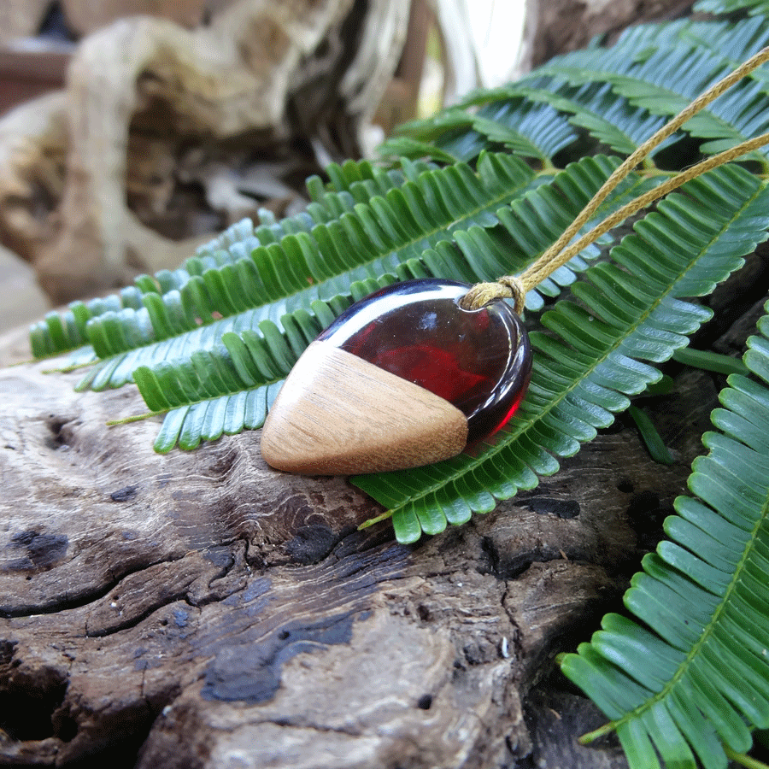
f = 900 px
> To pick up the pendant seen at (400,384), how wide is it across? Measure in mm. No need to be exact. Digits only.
23
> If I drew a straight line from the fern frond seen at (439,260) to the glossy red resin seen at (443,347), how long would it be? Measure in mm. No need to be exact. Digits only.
22
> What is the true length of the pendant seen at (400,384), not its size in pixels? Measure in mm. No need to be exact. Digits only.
38
